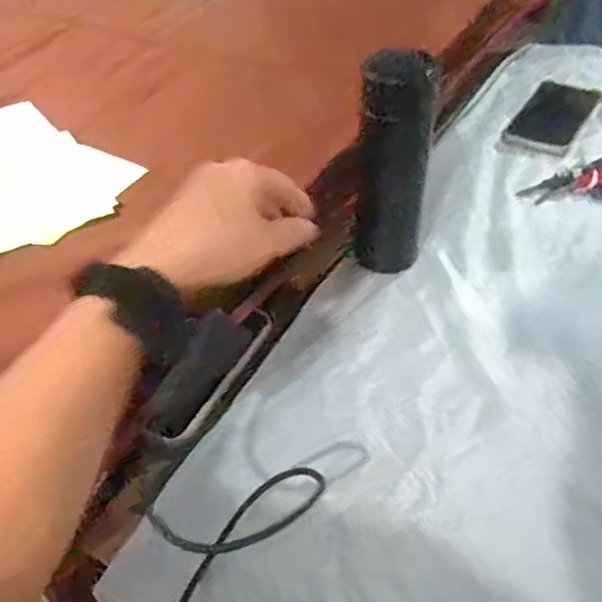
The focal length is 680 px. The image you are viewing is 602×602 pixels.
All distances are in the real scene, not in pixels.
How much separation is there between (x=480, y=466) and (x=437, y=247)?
0.25 metres

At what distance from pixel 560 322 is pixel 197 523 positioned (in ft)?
1.20

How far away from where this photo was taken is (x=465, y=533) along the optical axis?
0.48 m

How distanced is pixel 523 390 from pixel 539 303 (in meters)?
0.12

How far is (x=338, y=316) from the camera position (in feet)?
2.13

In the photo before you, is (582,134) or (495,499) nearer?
(495,499)

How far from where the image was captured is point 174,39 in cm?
94.3

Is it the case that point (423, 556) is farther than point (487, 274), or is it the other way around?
point (487, 274)

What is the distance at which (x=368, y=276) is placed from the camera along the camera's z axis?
0.68 metres

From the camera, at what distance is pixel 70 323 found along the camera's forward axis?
1.062ft

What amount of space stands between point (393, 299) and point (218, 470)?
24.7cm

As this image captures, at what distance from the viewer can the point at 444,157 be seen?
0.80 metres

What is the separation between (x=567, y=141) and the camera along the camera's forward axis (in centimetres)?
87.2

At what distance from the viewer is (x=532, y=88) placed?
36.39 inches

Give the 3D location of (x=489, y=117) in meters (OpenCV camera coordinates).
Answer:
(0.236, -0.231, 0.887)

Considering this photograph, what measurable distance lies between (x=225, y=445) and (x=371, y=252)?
25.4 centimetres

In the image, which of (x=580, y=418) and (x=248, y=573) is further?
(x=580, y=418)

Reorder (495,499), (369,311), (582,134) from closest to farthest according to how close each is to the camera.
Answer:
(495,499) → (369,311) → (582,134)

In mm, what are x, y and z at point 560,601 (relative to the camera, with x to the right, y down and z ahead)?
(171, 199, 452)

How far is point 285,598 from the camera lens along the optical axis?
449mm

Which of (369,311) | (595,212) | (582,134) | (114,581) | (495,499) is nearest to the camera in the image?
(114,581)

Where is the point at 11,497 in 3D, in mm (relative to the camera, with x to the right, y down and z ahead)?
(-130, 88, 291)

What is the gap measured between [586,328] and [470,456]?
0.18m
